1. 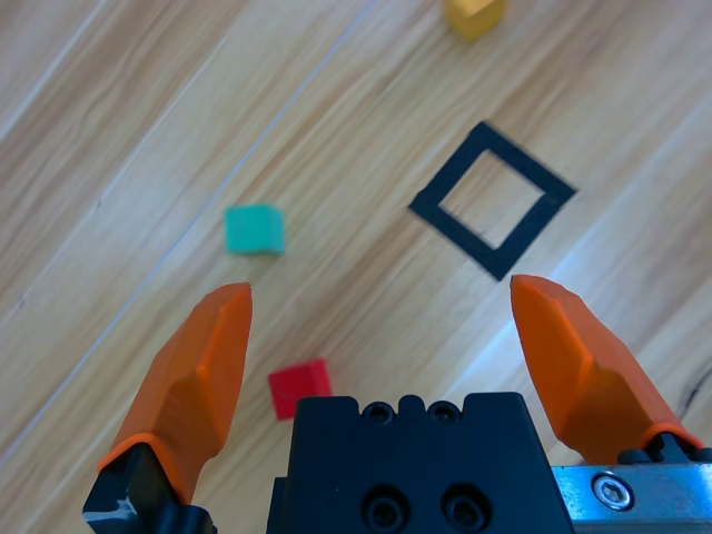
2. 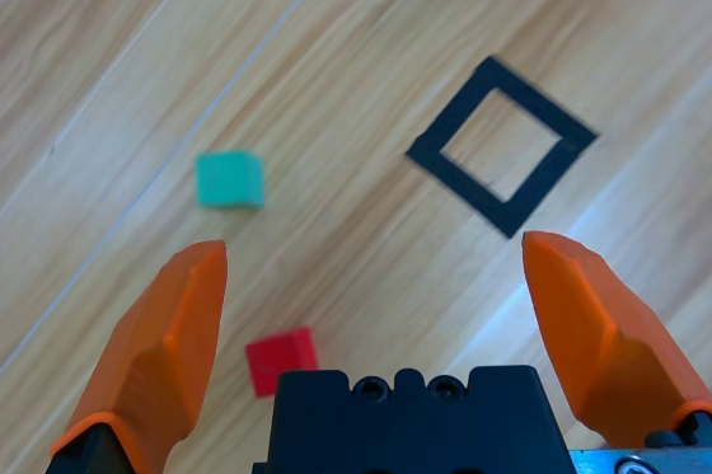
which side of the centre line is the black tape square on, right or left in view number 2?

right

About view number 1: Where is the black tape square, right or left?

right

